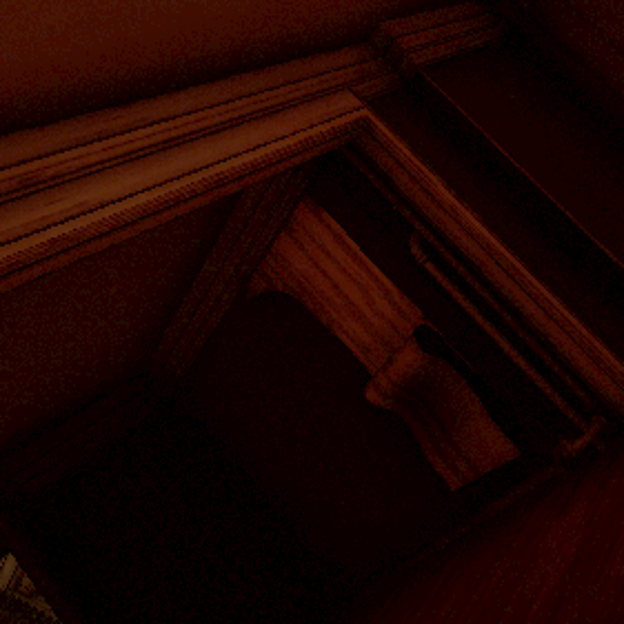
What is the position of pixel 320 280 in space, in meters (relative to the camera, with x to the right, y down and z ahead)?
(0.12, -0.34, 7.03)

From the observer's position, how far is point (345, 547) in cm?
868

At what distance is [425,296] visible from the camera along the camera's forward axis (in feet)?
20.5

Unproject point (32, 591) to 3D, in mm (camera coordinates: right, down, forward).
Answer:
(-5248, 5198, 15702)

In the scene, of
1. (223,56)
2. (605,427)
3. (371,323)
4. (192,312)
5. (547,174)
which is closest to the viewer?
(223,56)

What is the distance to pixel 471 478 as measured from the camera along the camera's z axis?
6.51 meters

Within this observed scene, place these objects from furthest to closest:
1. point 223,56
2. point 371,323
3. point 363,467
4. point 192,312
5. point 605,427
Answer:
point 192,312
point 363,467
point 371,323
point 605,427
point 223,56

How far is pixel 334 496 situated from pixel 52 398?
10.5 feet

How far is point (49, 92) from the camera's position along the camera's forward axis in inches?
153

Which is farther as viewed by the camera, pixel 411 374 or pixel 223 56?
pixel 411 374

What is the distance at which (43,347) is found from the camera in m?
6.80

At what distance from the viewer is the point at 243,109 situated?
488 cm

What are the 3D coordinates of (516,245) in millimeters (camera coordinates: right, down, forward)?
(1651, -546, 5529)

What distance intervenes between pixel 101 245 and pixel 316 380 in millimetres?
3943

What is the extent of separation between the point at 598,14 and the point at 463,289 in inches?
128

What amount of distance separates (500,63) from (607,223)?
6.82 ft

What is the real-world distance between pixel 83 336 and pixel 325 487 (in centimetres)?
313

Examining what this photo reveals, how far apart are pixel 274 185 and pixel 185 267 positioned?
154 centimetres

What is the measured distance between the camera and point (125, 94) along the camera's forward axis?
4.37 meters

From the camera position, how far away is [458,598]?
226 inches

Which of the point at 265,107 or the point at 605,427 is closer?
the point at 265,107

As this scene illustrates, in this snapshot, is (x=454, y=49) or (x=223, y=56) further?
(x=454, y=49)

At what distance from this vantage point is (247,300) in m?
7.83
